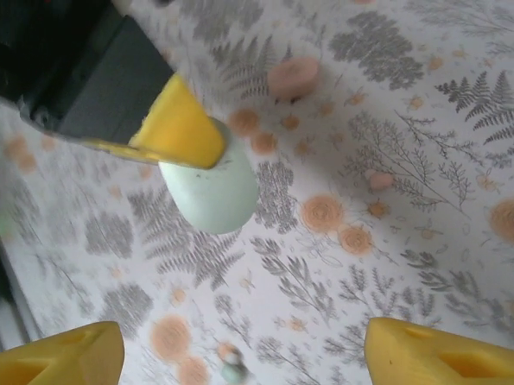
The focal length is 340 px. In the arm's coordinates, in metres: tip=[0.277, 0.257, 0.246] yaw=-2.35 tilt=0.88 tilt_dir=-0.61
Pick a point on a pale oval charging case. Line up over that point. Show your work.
Pale oval charging case: pixel (215, 198)
Spot straight below the gripper: (294, 350)
Offset right in the image ≈ -0.020 m
Offset up in the image ≈ 0.063 m
Image right, in the arm's axes = (cos(yaw), sin(yaw)) = (cos(-2.35), sin(-2.35)) = (-0.703, -0.711)
Image up, in the arm's axes = (-sin(yaw), cos(yaw)) = (0.711, -0.703)
Move = offset right × image right + offset up × image up = -0.020 × (-0.703, -0.711) + 0.063 × (0.711, -0.703) = (0.059, -0.030) m
Target = tip + move = (0.277, 0.257) + (0.059, -0.030) = (0.336, 0.227) m
Length of the move = √(0.059² + (-0.030)²) = 0.066 m
Lined up already (within 0.02 m)? 0.066 ≥ 0.02, so no
